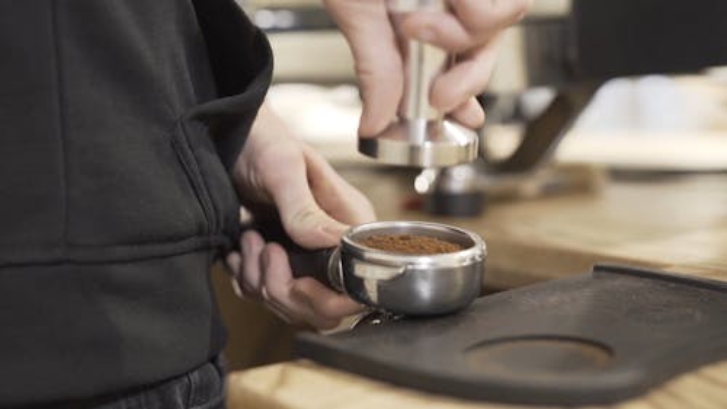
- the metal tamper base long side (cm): 5.8
